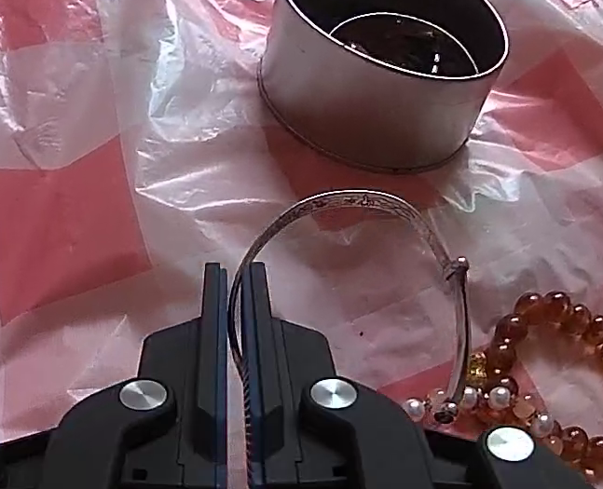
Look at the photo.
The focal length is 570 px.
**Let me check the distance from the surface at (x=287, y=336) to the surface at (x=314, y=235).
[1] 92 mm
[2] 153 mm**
[1] 92 mm

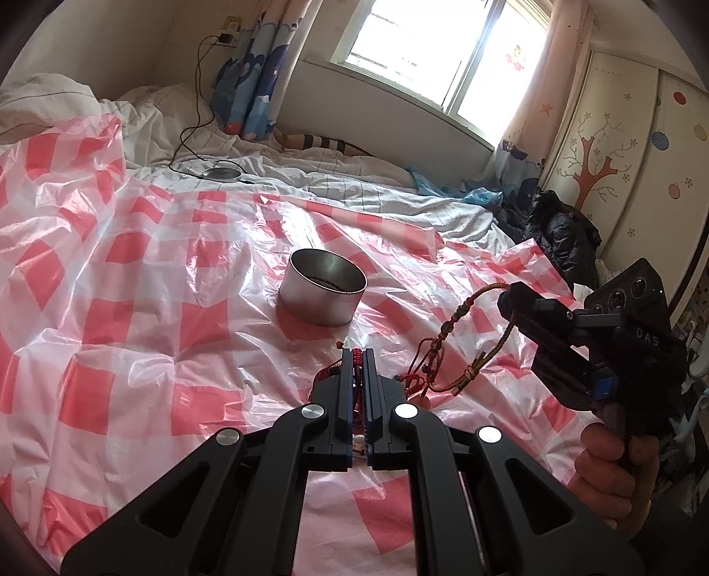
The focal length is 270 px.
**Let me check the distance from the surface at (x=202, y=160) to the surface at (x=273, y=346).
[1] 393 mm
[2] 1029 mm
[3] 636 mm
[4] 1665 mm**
[3] 636 mm

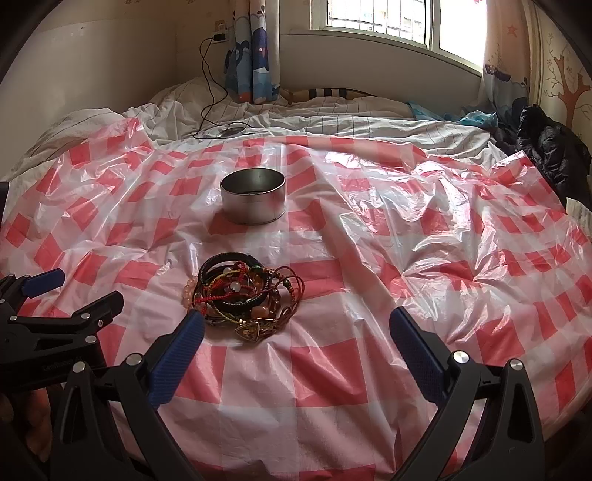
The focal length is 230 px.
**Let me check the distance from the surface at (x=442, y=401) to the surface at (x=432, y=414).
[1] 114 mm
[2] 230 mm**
[1] 114 mm

